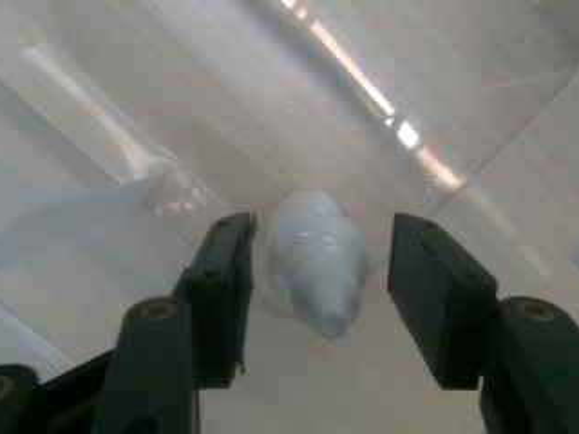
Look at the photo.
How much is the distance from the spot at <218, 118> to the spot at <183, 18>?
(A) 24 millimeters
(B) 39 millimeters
(B) 39 millimeters
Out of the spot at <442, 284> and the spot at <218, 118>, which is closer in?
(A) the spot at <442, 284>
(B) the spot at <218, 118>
(A) the spot at <442, 284>
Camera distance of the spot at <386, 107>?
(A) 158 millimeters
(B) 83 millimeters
(A) 158 millimeters
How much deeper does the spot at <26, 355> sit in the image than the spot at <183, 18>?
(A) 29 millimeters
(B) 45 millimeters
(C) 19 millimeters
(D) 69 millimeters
(A) 29 millimeters
